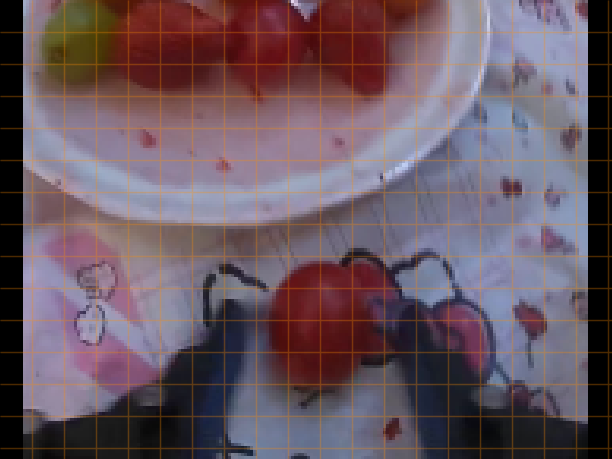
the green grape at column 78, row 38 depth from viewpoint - 12.3 centimetres.
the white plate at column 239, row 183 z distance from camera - 12.5 centimetres.
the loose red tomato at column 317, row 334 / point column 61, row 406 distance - 8.3 centimetres.
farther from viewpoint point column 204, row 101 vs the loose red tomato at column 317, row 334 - Point column 204, row 101.
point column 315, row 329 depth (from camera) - 11.1 centimetres.
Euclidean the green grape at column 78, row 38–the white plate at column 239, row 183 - 7.8 centimetres.
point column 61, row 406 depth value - 11.0 centimetres.
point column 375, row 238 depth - 13.6 centimetres.
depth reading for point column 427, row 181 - 13.9 centimetres.
